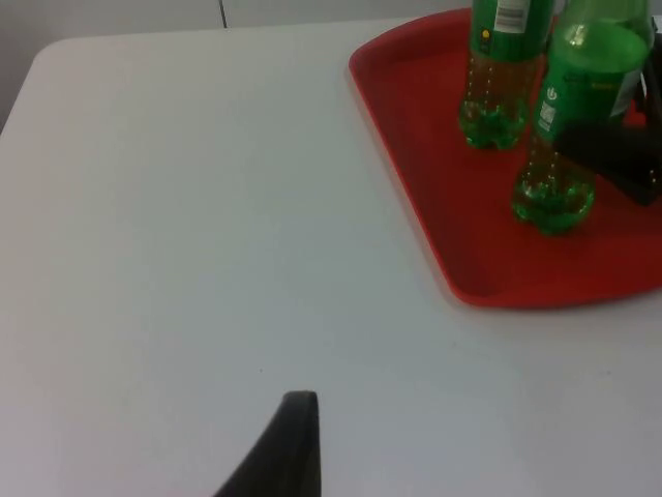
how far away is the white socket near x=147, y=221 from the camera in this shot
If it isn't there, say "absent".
absent
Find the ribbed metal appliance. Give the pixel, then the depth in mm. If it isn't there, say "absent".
absent
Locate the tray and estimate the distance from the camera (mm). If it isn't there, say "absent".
x=434, y=186, 558 mm
